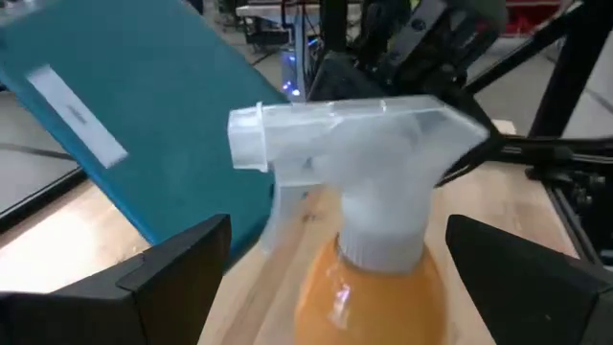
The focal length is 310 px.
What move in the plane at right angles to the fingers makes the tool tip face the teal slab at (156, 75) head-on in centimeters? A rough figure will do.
9 left; 5 up
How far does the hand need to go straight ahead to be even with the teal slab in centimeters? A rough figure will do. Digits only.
8
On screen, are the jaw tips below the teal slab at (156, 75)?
yes
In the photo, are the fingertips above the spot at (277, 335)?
yes
